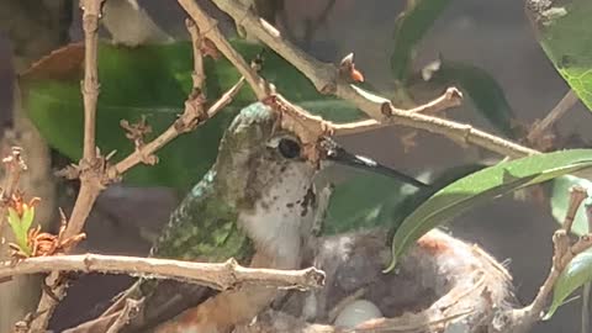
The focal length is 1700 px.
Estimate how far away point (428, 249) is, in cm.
35.4
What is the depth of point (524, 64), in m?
0.430
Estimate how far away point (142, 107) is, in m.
0.324
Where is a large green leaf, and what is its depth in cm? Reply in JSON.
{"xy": [153, 100], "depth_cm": 32.6}
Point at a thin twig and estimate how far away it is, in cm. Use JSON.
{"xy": [175, 130], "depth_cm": 28.0}
